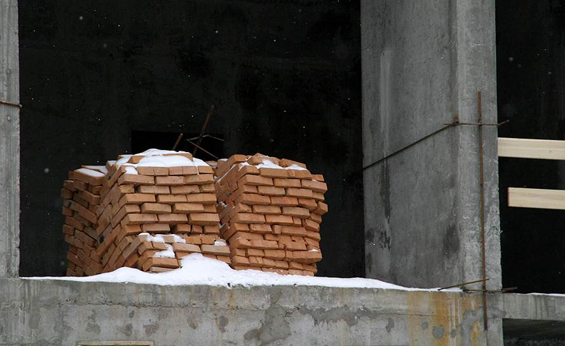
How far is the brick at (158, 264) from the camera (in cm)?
1832.8
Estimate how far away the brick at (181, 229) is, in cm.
1918.7
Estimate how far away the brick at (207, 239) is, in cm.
1912.5
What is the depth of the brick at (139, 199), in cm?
1896.9
